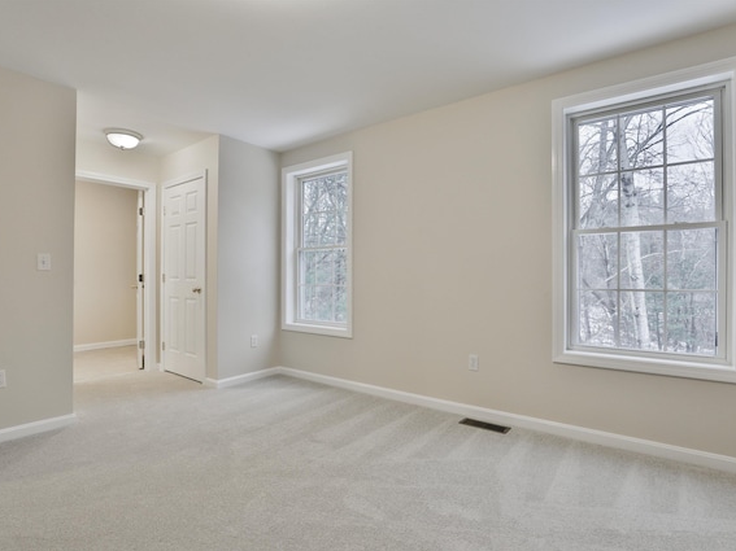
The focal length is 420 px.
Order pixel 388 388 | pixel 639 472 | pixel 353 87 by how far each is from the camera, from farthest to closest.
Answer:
1. pixel 388 388
2. pixel 353 87
3. pixel 639 472

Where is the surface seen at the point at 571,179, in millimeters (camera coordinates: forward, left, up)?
(2838, -1389, 654)

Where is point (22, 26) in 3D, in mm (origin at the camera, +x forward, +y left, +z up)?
(2312, 1872, 1352)

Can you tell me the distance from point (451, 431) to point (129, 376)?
348 cm

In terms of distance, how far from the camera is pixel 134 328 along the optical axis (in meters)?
6.62

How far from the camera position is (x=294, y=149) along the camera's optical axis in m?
4.49

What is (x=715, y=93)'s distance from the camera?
2.38m

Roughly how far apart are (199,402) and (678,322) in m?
3.57

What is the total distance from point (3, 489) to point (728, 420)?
3.80 metres

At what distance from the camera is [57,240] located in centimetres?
301

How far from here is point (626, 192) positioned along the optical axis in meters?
2.66

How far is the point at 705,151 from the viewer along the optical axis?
7.92 feet

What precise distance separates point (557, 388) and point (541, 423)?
0.89 feet

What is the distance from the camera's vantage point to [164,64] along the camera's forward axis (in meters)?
2.71

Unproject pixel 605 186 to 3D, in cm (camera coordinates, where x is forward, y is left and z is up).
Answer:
(274, -157, 59)

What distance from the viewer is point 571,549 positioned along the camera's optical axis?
5.45ft

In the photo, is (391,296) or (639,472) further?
(391,296)

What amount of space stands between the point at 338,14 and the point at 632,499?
285 cm

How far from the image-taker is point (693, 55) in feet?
7.70

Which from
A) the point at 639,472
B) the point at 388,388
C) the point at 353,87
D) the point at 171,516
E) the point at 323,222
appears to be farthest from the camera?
the point at 323,222

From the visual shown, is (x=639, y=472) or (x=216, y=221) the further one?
(x=216, y=221)

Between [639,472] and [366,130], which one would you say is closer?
[639,472]

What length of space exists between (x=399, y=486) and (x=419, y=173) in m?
2.37
